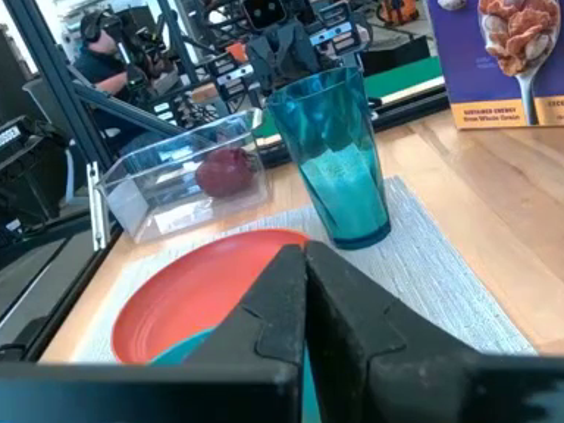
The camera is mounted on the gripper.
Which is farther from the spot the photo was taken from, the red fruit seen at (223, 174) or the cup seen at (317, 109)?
red fruit
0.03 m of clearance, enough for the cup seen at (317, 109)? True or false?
false
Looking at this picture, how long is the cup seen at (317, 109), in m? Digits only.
0.167
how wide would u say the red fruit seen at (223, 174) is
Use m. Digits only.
0.075
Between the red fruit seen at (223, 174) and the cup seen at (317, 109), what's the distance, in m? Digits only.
0.269
